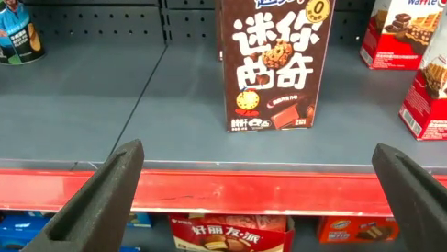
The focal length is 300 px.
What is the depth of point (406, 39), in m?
0.38
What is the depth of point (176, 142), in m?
0.29
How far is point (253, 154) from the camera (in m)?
0.28
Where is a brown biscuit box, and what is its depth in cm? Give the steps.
Position in the image: (274, 58)
Endpoints: (223, 63), (322, 63)
Span in the image = 322 - 223 = 99 px
Actual span ≈ 8.8 cm
Distance from the camera = focal length * actual span / span in the image = 300 * 8.8 / 99 = 26.7 cm
